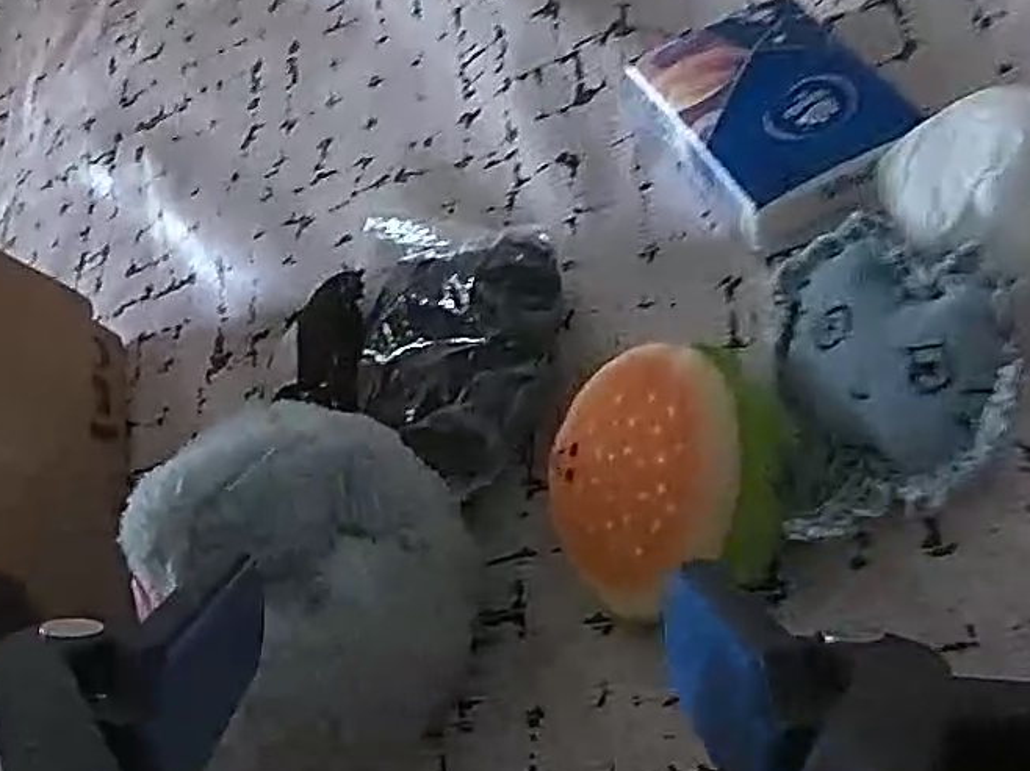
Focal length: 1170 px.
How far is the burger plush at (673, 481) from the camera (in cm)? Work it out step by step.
True span ≈ 4.9 cm
Opposite edges: (548, 481), (778, 481)
Span in pixels = 778 - 548 = 230 px
Depth = focal length × true span / span in pixels = 1170 × 4.9 / 230 = 24.9 cm
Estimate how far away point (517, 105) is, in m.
0.35
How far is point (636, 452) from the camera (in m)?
0.23
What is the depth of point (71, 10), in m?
0.62
